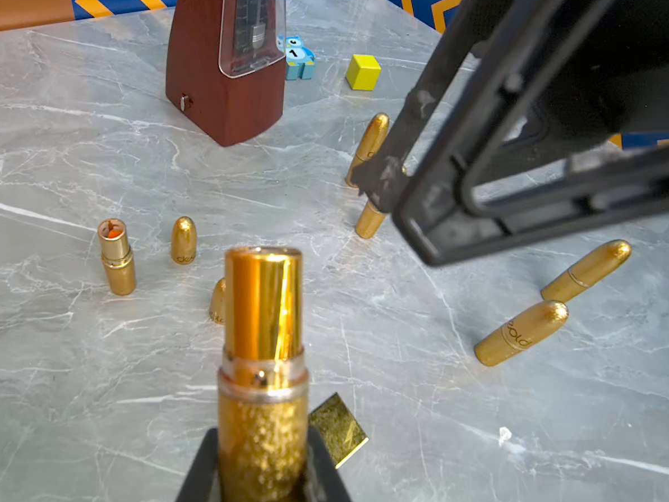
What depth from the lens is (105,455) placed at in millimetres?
194

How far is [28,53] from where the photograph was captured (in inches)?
13.70

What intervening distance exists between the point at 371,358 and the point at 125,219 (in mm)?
214

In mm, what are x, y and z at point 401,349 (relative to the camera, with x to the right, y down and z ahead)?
(46, 67, 298)

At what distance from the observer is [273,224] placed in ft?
1.060

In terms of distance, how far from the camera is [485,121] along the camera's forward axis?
0.250ft

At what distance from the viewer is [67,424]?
19.4cm

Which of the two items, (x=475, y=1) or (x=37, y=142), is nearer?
(x=475, y=1)

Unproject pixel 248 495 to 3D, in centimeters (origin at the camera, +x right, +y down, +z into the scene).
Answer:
(-1.7, 4.3, 7.2)

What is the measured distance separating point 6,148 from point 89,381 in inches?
8.54

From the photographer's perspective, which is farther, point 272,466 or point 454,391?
point 454,391

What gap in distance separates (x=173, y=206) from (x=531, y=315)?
0.271 m

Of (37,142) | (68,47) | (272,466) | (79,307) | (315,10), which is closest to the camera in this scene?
(272,466)

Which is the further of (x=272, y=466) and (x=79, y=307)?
(x=79, y=307)

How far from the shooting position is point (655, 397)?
1.154ft

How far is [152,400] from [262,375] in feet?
0.609

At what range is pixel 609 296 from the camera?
0.404 metres

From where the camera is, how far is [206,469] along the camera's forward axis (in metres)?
0.073

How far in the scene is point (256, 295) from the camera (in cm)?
7.1

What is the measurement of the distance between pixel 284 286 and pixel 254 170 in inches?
11.81

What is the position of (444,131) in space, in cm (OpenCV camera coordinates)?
(2.0, -2.2, 7.7)

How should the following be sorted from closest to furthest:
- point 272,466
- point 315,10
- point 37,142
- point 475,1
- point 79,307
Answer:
point 272,466 → point 475,1 → point 79,307 → point 37,142 → point 315,10
